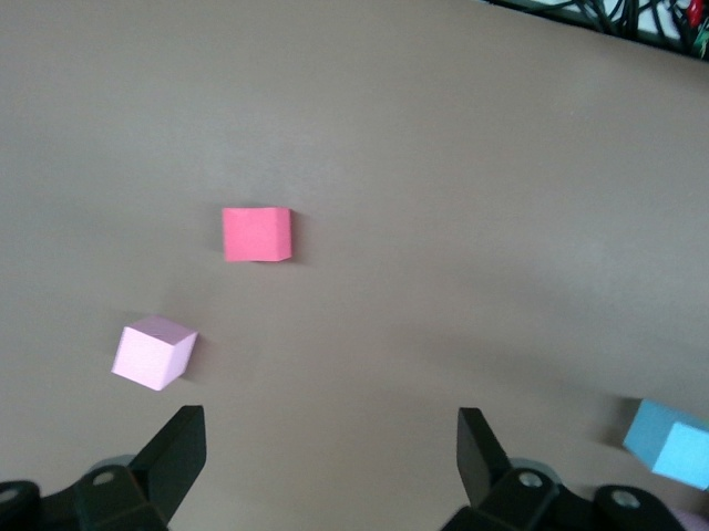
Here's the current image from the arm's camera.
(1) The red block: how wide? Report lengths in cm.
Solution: Around 7.6 cm
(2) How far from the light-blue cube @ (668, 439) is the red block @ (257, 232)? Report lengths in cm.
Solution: Around 49.3 cm
